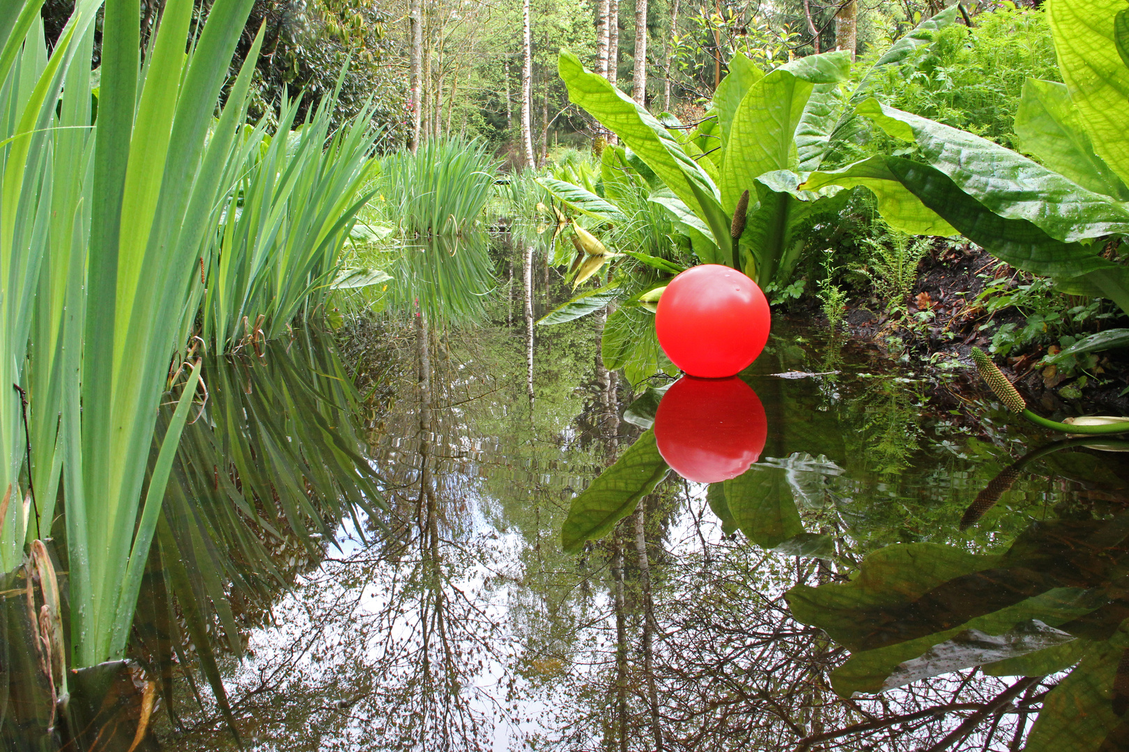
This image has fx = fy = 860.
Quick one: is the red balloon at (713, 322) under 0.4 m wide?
Yes
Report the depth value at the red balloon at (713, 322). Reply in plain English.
The red balloon at (713, 322) sits 1.90 m from the camera.
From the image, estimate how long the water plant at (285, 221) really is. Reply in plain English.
Taking its longest dimension, the water plant at (285, 221) measures about 0.74 m.
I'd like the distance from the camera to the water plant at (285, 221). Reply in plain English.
The range from the camera to the water plant at (285, 221) is 2.09 m.
